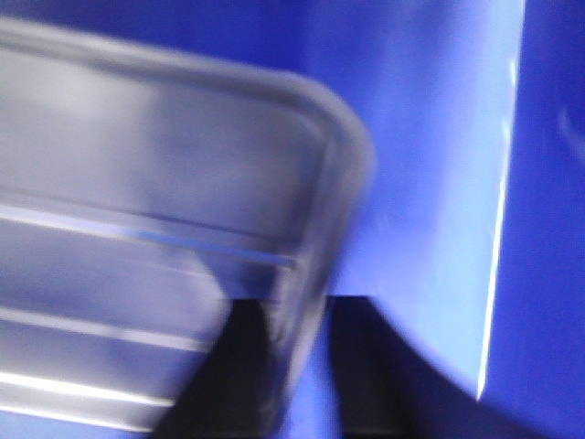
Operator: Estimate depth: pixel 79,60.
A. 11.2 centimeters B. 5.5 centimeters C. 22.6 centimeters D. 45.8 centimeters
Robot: A
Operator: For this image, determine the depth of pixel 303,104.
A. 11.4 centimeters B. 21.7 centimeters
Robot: A
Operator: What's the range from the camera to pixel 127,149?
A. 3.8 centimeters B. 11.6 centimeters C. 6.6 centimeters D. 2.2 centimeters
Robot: B
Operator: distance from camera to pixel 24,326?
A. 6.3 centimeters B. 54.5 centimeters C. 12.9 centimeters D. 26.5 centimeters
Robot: C
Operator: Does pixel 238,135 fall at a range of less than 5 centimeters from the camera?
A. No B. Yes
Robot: A
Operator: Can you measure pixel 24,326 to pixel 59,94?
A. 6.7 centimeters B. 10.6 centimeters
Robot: A
